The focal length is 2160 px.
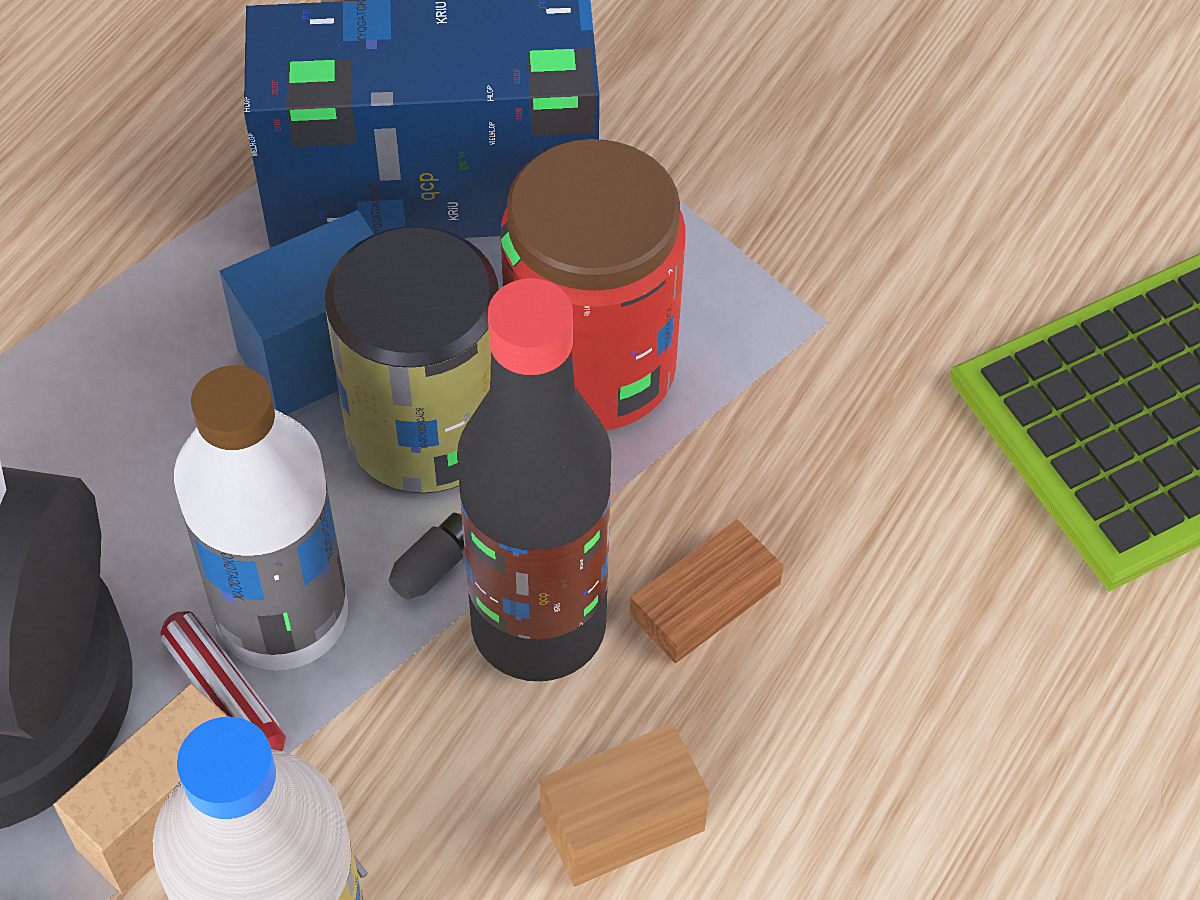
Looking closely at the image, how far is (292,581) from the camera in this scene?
879 mm

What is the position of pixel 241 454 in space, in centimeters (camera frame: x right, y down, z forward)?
(-13.6, 0.2, 82.0)

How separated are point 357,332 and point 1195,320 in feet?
1.325

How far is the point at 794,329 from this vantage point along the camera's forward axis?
104.0cm

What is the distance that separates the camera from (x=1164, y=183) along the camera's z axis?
1.092 meters

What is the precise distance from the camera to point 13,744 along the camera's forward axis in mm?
881

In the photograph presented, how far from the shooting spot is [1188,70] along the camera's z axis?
113.3cm

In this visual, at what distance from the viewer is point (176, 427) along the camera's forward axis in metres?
1.006

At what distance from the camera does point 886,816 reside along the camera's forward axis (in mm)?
906

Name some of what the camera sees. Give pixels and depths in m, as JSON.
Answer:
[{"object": "block", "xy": [623, 804], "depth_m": 0.866}, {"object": "bottle", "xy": [251, 823], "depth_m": 0.702}]

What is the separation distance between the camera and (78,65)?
3.693ft

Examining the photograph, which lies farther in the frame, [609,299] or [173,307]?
[173,307]

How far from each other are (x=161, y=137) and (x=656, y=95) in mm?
255

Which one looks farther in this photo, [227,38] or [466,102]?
[227,38]

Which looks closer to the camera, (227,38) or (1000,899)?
(1000,899)

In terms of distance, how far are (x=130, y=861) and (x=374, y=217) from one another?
0.341 meters

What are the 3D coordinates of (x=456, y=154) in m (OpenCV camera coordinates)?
(-0.067, -0.139, 1.013)

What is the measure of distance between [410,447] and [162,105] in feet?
0.911
